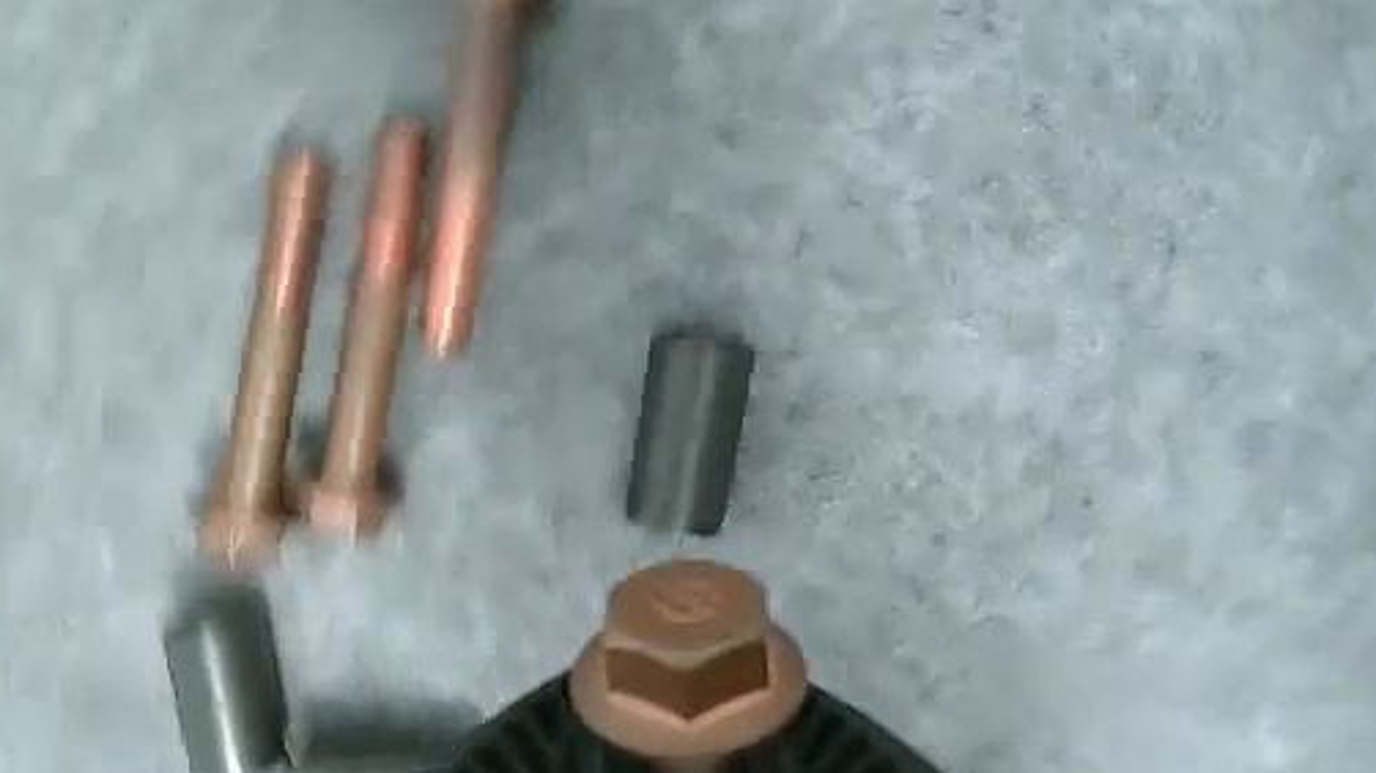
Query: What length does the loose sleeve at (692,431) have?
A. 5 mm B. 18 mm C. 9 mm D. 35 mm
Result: D. 35 mm
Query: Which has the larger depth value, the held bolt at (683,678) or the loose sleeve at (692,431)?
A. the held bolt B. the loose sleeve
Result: B. the loose sleeve
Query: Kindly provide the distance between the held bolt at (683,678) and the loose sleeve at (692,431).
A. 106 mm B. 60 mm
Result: A. 106 mm
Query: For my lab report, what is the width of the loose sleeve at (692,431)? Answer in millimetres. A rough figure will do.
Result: 18 mm
